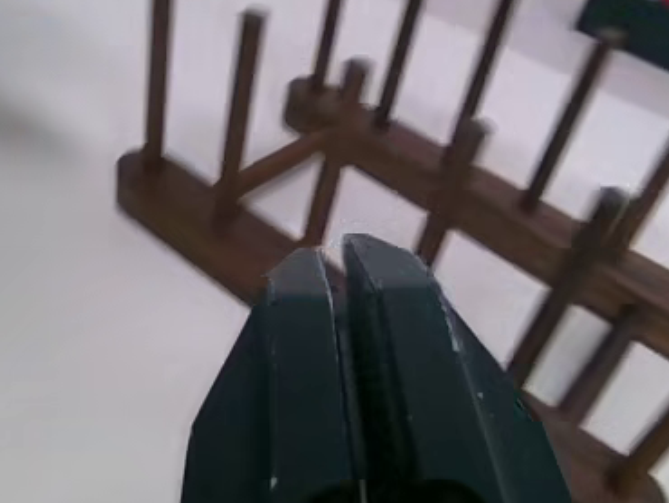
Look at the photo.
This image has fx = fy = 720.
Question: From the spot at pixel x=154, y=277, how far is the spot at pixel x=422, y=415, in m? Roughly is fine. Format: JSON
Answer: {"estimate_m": 0.20}

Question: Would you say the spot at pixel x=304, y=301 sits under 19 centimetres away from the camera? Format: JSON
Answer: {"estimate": true}

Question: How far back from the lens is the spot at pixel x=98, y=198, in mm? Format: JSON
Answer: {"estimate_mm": 282}

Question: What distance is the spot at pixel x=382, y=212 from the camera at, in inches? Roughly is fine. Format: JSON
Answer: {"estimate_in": 12}

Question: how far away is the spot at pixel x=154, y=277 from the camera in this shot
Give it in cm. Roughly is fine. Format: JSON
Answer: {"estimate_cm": 26}

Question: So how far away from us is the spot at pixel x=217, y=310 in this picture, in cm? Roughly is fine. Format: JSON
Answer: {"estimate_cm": 25}

